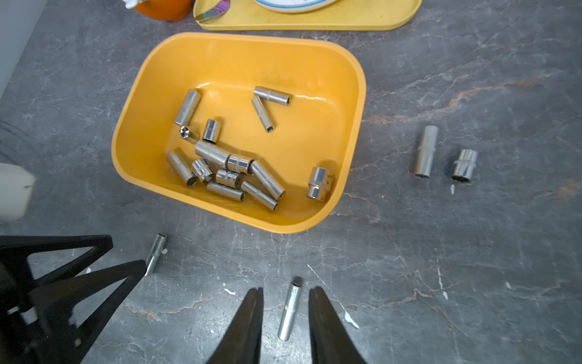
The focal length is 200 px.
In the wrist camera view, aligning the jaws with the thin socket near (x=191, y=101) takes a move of 5 inches to the left and 2 inches up.
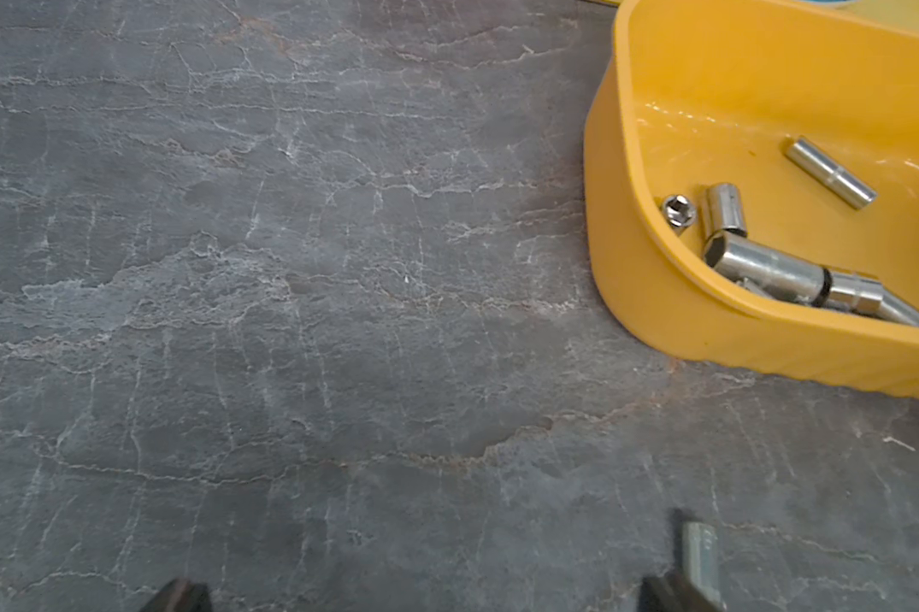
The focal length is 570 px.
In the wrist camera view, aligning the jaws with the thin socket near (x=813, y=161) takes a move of 8 inches to the right and 0 inches up.
